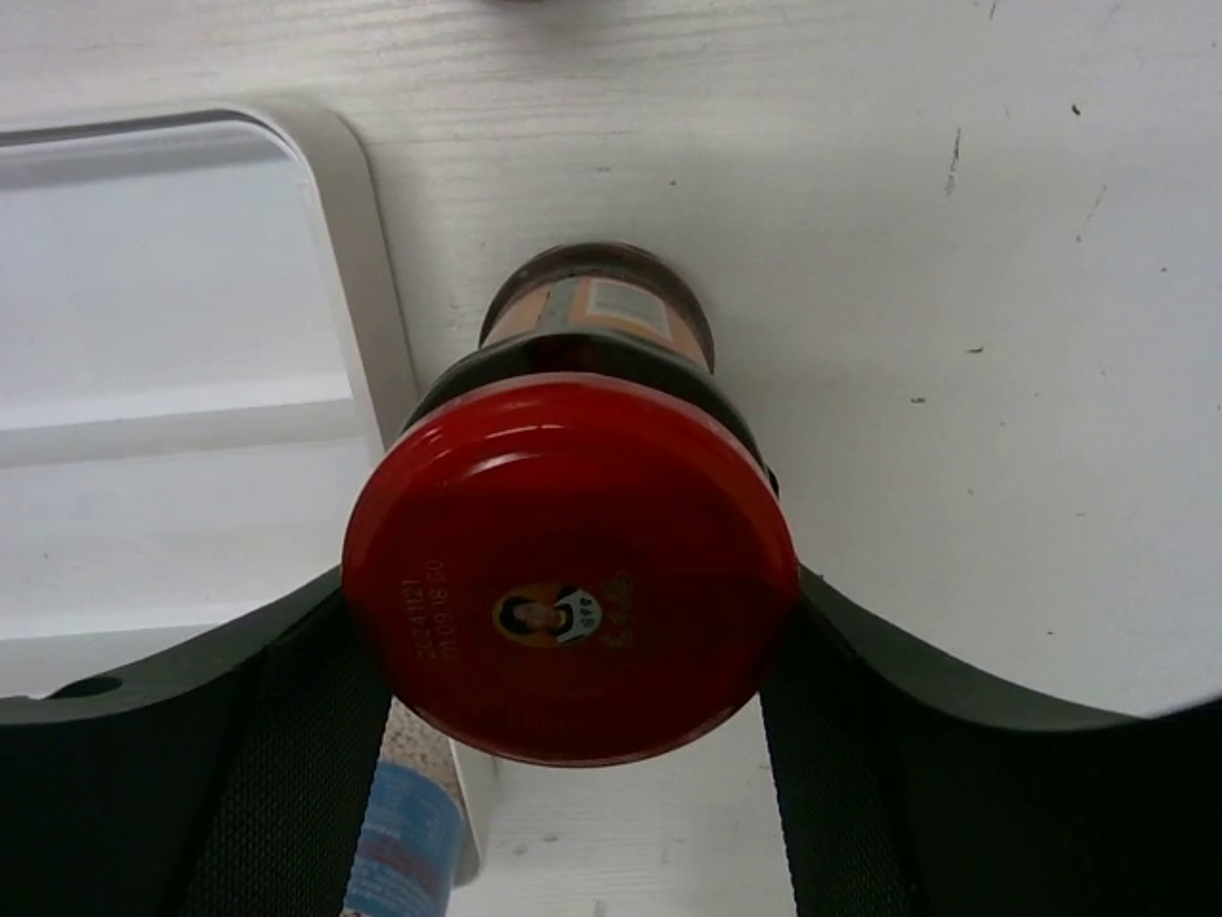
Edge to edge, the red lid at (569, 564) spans 62 millimetres.
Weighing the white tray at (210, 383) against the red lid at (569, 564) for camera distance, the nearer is the red lid.
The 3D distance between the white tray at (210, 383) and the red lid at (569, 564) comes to 175 millimetres.
